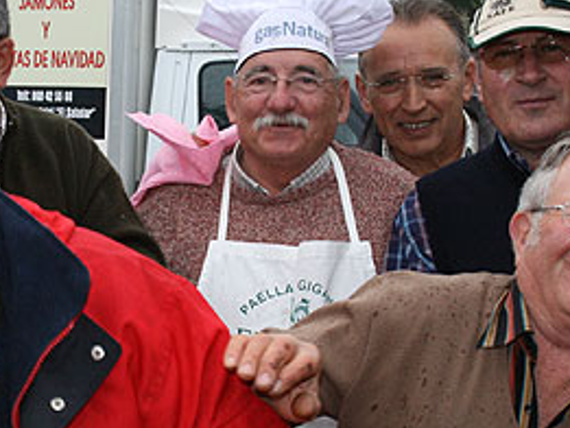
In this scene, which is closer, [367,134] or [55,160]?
[55,160]

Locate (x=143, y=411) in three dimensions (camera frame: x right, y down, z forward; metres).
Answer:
(-0.24, 0.34, 2.14)

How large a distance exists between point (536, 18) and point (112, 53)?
12.6 ft

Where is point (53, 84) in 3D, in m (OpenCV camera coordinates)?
(-1.30, -0.73, 7.03)

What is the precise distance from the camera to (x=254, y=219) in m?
3.45

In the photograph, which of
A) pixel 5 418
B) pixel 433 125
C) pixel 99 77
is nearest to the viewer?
pixel 5 418

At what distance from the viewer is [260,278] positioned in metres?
3.32

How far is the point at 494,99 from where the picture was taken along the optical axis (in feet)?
11.7

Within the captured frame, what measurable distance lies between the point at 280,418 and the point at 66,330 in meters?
0.45

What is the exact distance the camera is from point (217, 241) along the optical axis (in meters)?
3.39

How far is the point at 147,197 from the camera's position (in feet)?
11.9

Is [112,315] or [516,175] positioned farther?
[516,175]

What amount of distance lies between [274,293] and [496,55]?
3.06 ft

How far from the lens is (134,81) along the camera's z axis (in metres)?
7.01

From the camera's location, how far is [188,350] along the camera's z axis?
7.25ft

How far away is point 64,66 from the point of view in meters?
7.02

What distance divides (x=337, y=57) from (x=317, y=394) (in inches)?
59.2

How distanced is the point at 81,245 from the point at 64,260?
123mm

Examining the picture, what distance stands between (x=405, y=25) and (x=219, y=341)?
2303mm

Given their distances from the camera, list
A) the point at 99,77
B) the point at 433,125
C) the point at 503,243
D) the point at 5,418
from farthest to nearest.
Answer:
the point at 99,77 → the point at 433,125 → the point at 503,243 → the point at 5,418

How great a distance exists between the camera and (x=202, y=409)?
7.18ft

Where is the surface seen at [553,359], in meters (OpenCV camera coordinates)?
(0.54, 0.29, 2.59)

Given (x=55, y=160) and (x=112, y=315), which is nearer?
(x=112, y=315)
